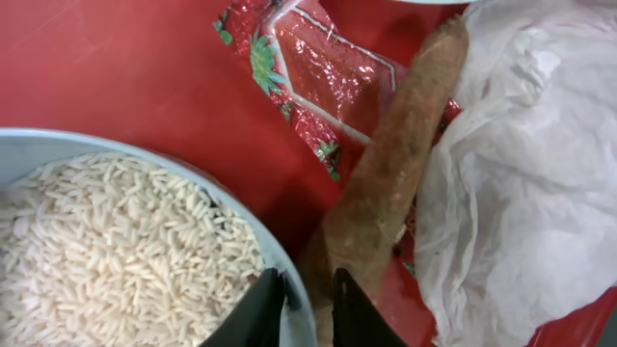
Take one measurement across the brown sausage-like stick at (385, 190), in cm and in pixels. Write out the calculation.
True size ~ 10.0 cm
Endpoints: (315, 313), (467, 50)
Apparent size = sqrt((467 - 315)**2 + (313 - 50)**2) = 304 px
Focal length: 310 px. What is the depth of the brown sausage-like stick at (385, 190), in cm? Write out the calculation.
Depth = focal length * true size / apparent size = 310 * 10.0 / 304 = 10.2 cm
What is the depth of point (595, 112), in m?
0.10
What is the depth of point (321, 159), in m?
0.12
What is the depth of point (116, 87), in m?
0.10
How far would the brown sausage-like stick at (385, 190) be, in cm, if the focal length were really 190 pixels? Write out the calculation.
Depth = focal length * true size / apparent size = 190 * 10.0 / 304 = 6.2 cm
